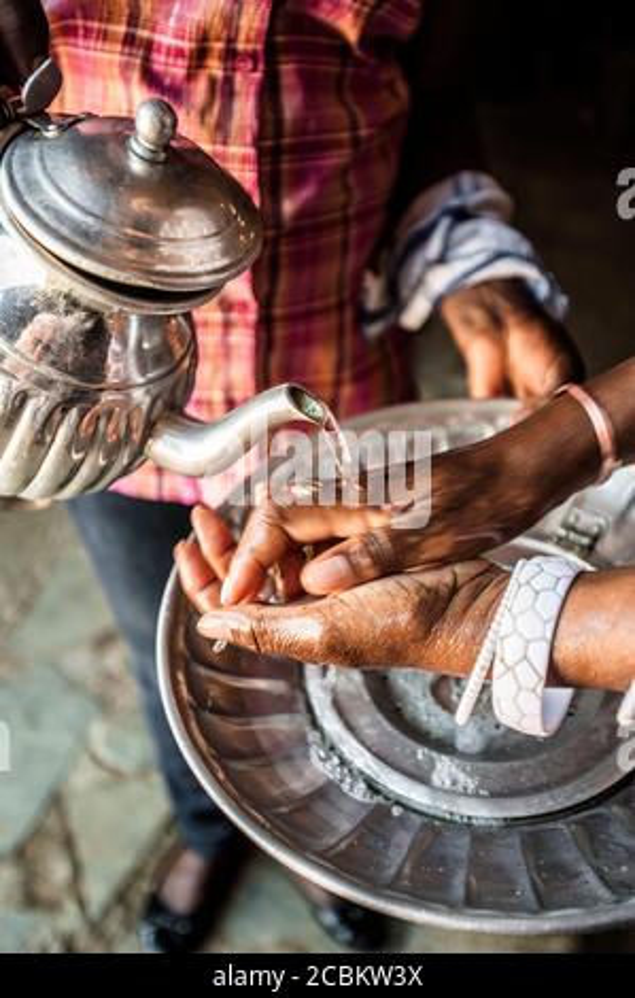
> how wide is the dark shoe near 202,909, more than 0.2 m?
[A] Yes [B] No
B
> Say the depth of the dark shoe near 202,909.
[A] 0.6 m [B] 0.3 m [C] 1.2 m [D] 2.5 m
D
